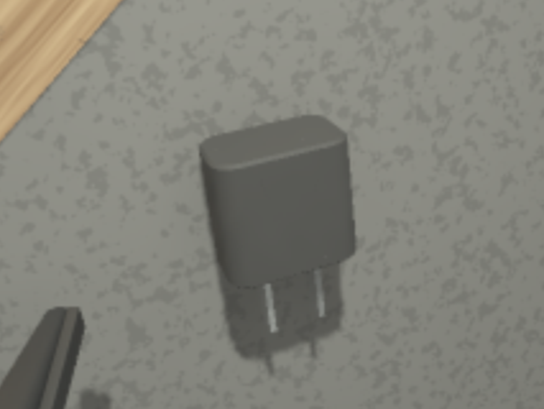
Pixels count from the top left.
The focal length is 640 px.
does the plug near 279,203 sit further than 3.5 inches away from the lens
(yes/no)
Yes
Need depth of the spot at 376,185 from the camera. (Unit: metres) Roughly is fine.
0.17 metres
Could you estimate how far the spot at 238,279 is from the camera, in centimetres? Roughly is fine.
14 centimetres
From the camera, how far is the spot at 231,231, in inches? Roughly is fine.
5 inches
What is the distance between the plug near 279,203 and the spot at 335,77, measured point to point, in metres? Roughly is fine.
0.04 metres
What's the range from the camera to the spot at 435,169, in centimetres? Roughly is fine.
17 centimetres
